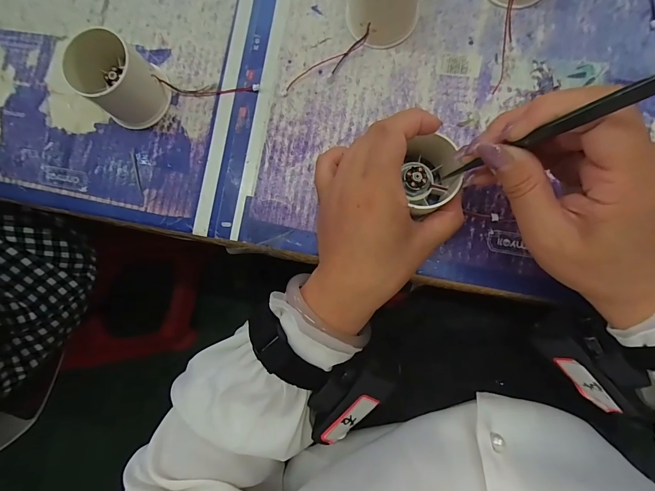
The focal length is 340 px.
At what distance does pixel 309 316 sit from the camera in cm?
22.2

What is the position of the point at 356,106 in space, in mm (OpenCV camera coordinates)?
(23, -110, 269)

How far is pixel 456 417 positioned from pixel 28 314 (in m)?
0.51

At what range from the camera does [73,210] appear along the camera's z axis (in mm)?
285

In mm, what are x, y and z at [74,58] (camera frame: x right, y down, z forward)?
(-180, -133, 241)

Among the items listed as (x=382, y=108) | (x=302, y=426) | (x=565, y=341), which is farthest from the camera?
(x=382, y=108)

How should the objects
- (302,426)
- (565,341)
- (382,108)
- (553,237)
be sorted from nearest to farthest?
(553,237) → (565,341) → (302,426) → (382,108)

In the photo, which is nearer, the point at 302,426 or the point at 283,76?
the point at 302,426

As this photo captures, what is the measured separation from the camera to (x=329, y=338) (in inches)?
8.60

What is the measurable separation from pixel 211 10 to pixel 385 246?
250mm

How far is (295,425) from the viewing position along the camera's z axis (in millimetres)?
235

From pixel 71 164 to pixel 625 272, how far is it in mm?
390

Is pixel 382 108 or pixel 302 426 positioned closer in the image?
pixel 302 426

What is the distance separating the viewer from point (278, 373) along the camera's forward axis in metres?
0.23

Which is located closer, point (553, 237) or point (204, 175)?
point (553, 237)

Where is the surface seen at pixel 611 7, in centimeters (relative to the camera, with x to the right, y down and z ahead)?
(21.3, -17.9, 25.5)

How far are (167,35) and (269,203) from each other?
0.17 metres

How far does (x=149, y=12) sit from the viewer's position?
0.29 metres

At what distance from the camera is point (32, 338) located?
0.44 m

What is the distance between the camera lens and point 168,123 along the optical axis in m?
0.28

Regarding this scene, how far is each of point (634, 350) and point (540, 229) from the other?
0.10m

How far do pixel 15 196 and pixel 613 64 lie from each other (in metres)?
0.49

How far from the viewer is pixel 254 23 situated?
279 mm
